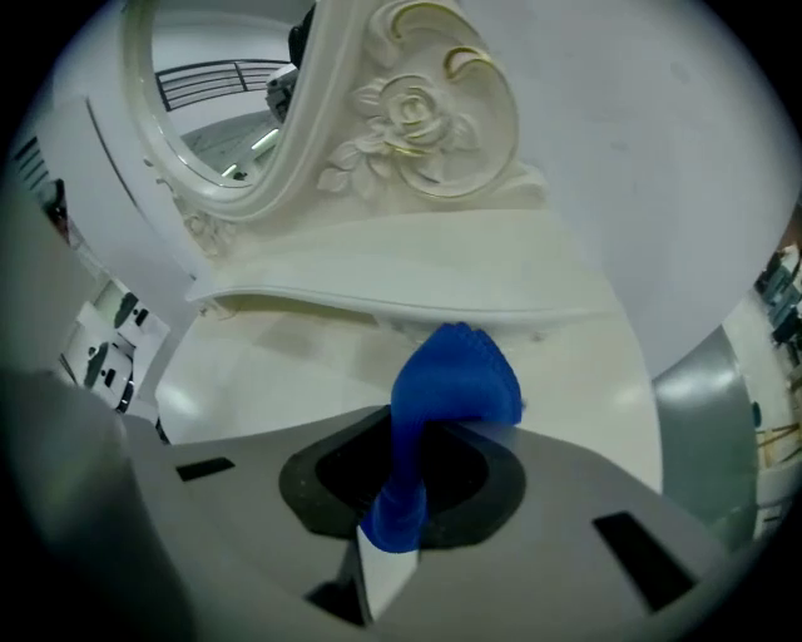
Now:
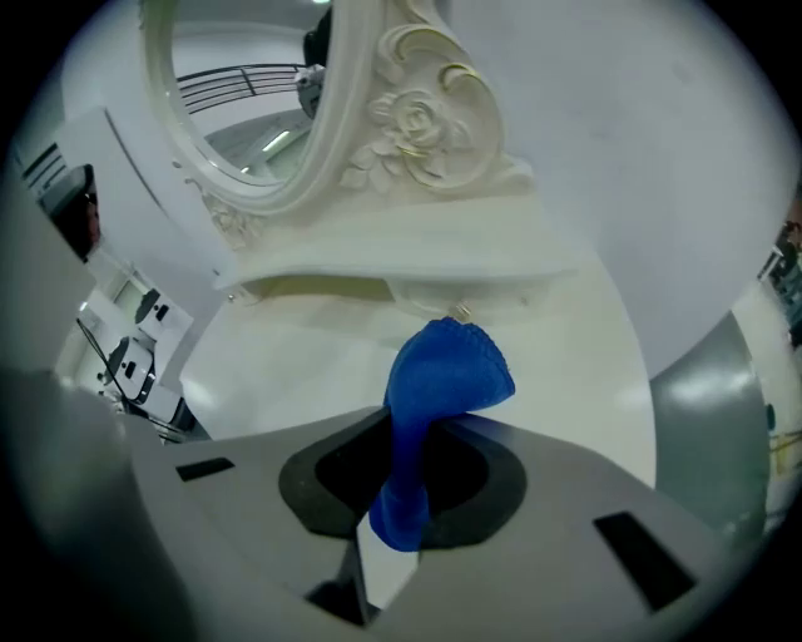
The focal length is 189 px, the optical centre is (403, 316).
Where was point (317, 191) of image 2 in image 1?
[292, 195]
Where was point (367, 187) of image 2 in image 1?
[349, 191]
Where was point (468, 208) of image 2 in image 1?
[469, 222]
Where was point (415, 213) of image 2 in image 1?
[406, 225]
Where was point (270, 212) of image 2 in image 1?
[241, 218]
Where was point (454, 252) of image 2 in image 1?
[458, 285]
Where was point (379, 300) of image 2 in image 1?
[362, 324]
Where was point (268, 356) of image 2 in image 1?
[241, 383]
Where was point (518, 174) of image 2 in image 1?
[530, 184]
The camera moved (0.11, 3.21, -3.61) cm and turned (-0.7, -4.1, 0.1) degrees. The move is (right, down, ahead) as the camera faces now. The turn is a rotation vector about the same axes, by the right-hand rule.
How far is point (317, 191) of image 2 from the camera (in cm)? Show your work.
Same point in image 1: (292, 195)
Lens distortion: too large to triangulate
Depth by eye ≈ 24.6 cm
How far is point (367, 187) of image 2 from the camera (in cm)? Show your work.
Same point in image 1: (349, 191)
Lens distortion: too large to triangulate
Depth by eye ≈ 23.4 cm
